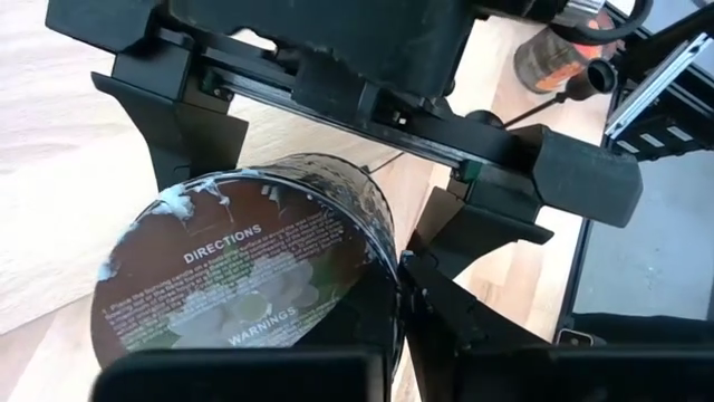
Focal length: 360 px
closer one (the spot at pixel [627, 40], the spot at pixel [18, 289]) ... spot at pixel [18, 289]
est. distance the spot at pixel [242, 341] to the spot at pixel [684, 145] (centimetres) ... 81
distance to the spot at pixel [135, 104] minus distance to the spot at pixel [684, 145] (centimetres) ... -51
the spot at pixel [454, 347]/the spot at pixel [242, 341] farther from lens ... spot at pixel [242, 341]
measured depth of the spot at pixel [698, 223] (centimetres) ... 180
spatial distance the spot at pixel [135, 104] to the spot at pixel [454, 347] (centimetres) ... 11
